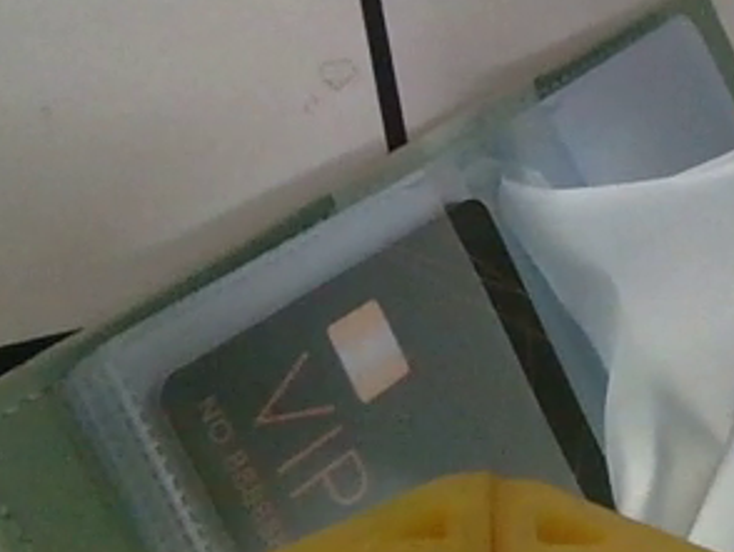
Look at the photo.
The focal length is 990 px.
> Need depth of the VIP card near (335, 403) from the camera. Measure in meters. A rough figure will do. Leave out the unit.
0.13
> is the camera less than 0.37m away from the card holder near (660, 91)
Yes
